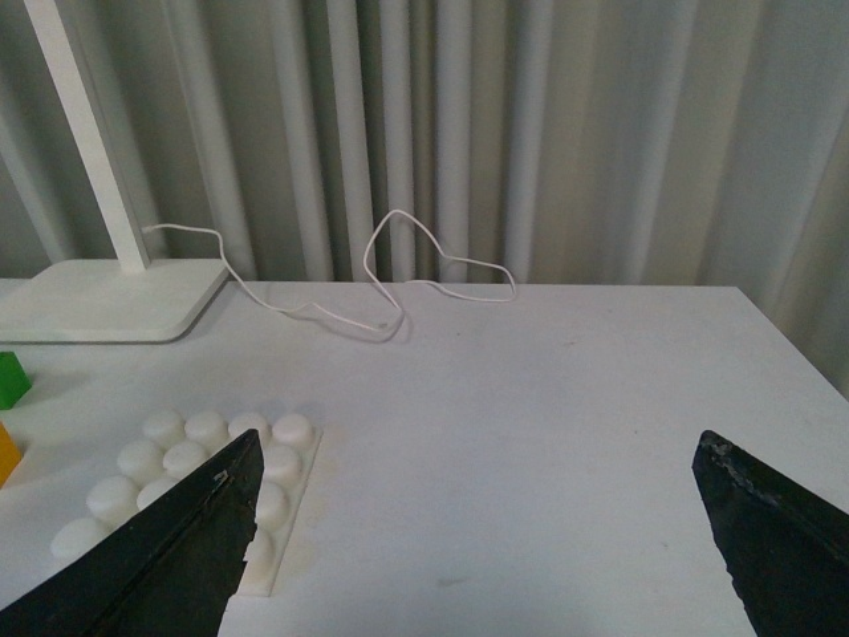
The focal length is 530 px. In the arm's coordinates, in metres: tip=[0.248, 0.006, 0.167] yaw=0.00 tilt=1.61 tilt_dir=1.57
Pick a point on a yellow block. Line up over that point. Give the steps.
Yellow block: at (9, 457)
Spot straight below the gripper: below the image
Gap right in the image ≈ -0.298 m
Gap up in the image ≈ 0.196 m
Image right, in the arm's axes = (cos(yaw), sin(yaw)) = (cos(0.00), sin(0.00)) = (1.000, 0.000)
Image up, in the arm's axes = (-sin(yaw), cos(yaw)) = (0.000, 1.000)
Move = gap right * image right + gap up * image up = -0.298 * (1.000, 0.000) + 0.196 * (0.000, 1.000) = (-0.298, 0.196) m
Target = tip + move = (0.248, 0.006) + (-0.298, 0.196) = (-0.050, 0.202) m
Distance to move = sqrt((-0.298)^2 + 0.196^2) = 0.357 m
Already lined up (within 0.02 m)? 0.357 >= 0.02, so no
